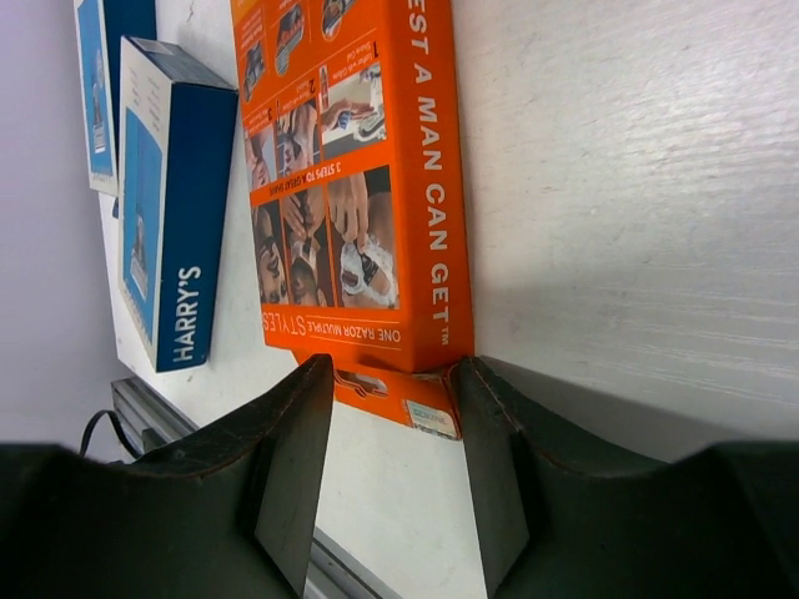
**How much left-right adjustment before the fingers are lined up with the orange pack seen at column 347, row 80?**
12 mm to the left

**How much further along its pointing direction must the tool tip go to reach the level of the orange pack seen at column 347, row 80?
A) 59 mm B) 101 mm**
A) 59 mm

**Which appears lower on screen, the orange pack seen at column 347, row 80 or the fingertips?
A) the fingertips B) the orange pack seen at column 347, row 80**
A) the fingertips

